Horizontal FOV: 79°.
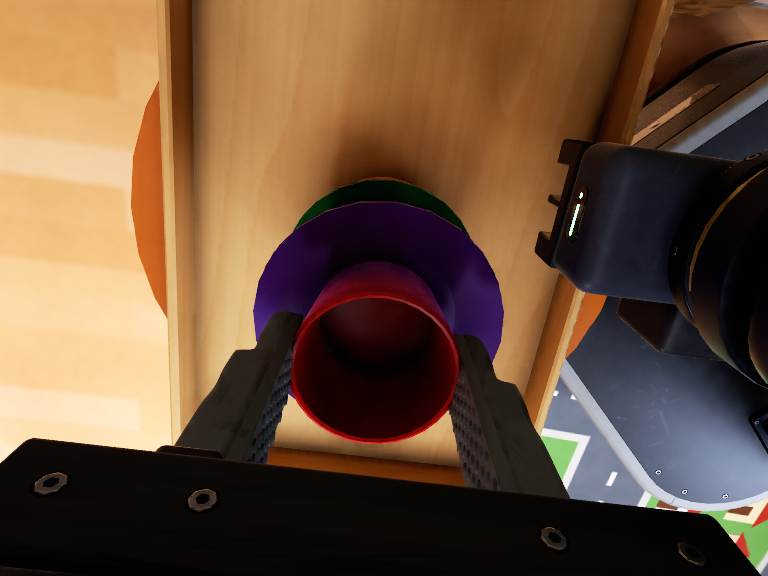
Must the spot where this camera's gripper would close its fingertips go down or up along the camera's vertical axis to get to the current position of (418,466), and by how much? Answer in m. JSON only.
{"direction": "down", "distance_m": 0.111}

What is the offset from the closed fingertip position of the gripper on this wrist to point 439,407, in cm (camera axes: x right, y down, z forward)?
(2.1, 1.7, -1.3)

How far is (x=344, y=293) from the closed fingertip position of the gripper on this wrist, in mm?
34

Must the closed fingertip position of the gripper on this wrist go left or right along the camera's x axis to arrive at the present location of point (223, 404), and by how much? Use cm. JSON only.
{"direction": "left", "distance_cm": 3.3}

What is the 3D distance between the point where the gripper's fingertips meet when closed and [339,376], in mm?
22

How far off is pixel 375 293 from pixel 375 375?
6.0 centimetres

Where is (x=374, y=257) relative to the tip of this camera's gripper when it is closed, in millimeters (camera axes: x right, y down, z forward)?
(0, -33, 11)

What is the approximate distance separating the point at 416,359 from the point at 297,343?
5.9 centimetres

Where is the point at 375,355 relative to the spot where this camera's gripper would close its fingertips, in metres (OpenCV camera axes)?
(0.000, 0.006, 0.021)

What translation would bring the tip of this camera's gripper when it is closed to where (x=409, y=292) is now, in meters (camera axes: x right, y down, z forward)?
(0.011, -0.020, -0.023)

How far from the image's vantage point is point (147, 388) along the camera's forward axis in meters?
0.830

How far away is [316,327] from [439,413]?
5.6 centimetres

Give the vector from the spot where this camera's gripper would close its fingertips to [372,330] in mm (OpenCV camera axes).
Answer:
(-1, -5, 17)

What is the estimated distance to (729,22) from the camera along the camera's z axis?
0.624 meters

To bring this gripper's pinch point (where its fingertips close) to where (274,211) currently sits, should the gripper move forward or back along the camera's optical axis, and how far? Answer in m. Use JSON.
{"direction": "forward", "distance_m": 0.117}

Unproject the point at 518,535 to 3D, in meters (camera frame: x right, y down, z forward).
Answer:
(0.019, 0.036, 0.067)

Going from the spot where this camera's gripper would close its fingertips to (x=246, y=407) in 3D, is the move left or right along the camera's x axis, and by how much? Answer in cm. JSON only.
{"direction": "left", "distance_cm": 2.8}

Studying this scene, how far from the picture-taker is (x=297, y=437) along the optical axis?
338 mm

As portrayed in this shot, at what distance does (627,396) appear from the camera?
0.538m

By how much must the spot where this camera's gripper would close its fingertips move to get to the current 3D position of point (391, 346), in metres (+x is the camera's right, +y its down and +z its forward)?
(0.006, 0.002, 0.019)
